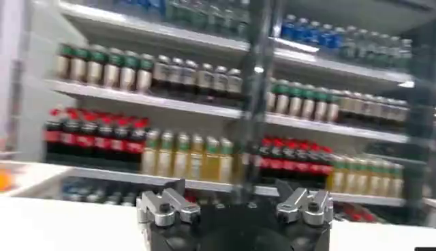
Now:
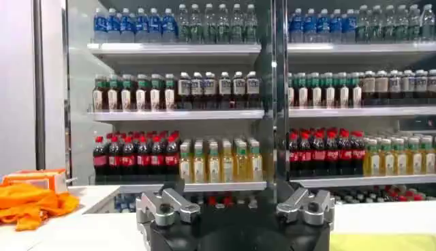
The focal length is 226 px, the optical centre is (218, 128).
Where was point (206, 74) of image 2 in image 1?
[187, 62]
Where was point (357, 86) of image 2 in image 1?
[333, 103]
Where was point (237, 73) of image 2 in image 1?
[220, 67]
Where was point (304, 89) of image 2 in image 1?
[284, 97]
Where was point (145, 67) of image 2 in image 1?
[120, 41]
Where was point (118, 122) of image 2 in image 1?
[81, 97]
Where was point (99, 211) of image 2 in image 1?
[37, 195]
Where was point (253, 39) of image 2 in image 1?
[242, 36]
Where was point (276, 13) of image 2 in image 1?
[270, 15]
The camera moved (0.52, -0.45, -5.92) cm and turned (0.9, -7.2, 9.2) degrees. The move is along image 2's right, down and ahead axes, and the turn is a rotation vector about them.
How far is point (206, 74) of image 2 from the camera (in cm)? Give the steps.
In image 1: (187, 62)
Lens distortion: small
With the camera's turn undone = (187, 62) rotated by (-0.9, 7.2, -9.2) degrees = (206, 70)
Shift in y = 70 − 74 = -4 px, too small to triangulate
Depth ≈ 118.1 cm
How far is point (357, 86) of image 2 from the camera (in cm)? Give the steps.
In image 1: (333, 103)
Lens distortion: small
With the camera's turn undone = (333, 103) rotated by (-0.9, 7.2, -9.2) degrees = (365, 83)
Shift in x = 365 − 357 = 8 px, too small to triangulate
Depth ≈ 120.0 cm
